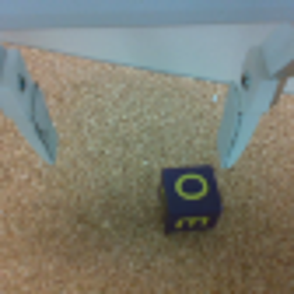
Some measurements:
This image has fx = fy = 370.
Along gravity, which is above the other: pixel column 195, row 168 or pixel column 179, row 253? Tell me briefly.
The one that's higher is pixel column 195, row 168.

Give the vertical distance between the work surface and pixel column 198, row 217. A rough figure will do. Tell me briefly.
Pixel column 198, row 217 is 1 inch above the work surface.

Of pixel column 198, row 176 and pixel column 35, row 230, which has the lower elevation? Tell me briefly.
The one that's lower is pixel column 35, row 230.

